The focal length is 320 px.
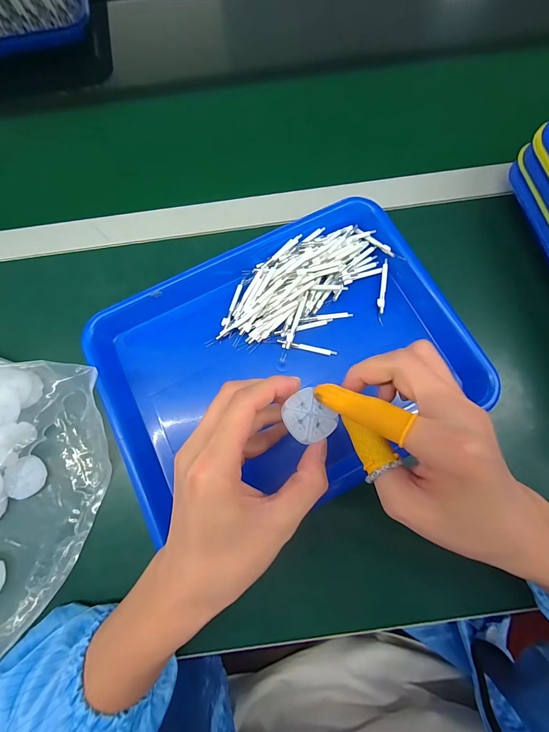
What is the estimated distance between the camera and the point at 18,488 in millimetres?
294

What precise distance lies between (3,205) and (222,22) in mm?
1827

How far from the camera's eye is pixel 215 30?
1.595 meters

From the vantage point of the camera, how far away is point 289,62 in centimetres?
193.1

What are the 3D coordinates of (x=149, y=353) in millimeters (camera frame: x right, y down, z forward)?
(-127, -14, 320)

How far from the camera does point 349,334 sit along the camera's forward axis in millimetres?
320

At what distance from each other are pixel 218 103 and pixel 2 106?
2.134ft

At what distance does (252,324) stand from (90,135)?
0.660m

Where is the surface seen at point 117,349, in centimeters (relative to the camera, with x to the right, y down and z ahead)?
(-15.7, -1.7, 31.5)

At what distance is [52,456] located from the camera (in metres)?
0.300

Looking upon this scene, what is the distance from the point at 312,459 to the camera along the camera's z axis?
0.203 m

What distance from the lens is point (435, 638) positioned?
370mm

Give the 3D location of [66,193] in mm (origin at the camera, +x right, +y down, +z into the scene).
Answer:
(-436, -363, 643)

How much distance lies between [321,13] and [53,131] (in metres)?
2.188

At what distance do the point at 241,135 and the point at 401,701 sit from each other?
1314mm

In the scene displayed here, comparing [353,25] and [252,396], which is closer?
[252,396]

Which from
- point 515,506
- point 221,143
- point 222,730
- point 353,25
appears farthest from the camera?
point 353,25

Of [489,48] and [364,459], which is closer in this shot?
[364,459]

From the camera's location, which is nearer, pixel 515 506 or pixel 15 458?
pixel 515 506

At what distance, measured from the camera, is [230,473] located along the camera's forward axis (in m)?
0.174

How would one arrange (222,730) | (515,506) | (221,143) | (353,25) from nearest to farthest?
(515,506) < (222,730) < (221,143) < (353,25)

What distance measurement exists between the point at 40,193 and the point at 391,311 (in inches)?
27.53

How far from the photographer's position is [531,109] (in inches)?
29.11
